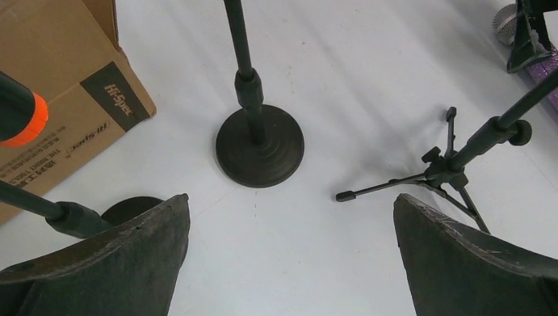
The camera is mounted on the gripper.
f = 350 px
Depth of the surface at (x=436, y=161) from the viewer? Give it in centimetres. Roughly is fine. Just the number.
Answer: 36
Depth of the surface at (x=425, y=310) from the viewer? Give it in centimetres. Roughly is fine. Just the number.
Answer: 11
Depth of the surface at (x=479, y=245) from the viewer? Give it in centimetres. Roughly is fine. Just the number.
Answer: 9
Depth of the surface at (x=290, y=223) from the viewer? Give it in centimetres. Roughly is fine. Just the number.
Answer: 40
